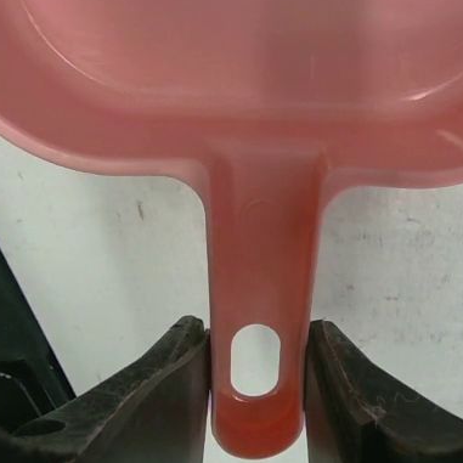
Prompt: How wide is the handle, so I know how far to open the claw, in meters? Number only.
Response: 0.024

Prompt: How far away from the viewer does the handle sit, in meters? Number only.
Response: 0.120

